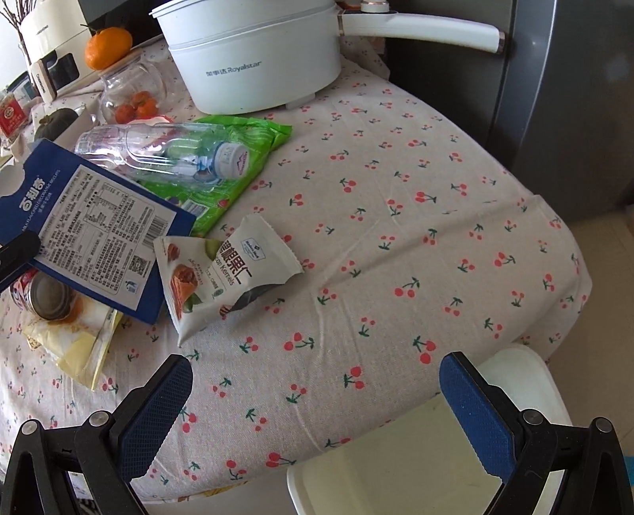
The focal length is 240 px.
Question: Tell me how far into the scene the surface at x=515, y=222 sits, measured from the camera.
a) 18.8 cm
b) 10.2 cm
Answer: a

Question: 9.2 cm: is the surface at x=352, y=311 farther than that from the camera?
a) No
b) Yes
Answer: b

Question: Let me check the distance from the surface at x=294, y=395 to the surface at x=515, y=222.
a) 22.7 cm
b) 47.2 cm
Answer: a

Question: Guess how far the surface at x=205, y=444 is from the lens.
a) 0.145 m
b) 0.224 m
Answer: a

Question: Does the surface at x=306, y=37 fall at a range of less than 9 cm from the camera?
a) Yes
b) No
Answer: b

